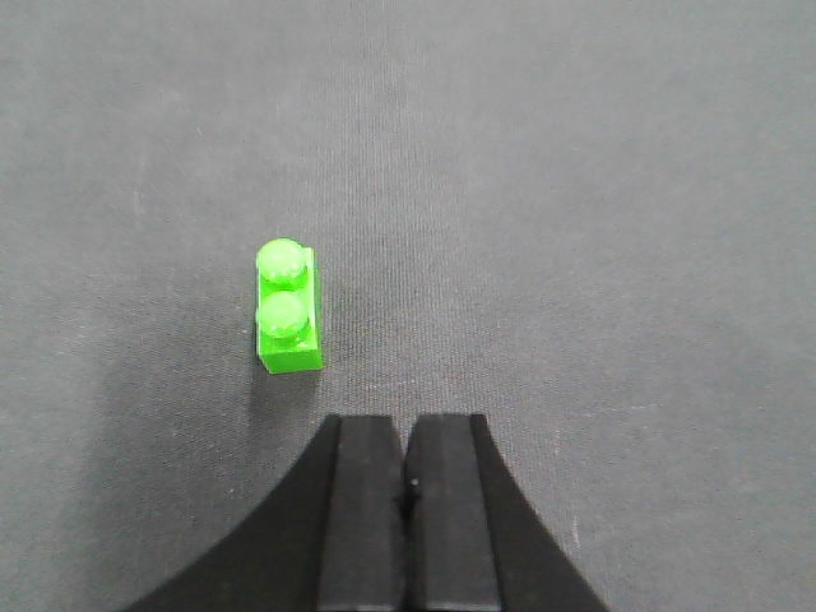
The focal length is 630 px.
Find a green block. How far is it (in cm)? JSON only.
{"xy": [287, 315], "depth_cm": 32.1}
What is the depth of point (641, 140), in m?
0.439
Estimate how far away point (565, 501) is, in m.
0.336
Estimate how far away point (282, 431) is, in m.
0.348
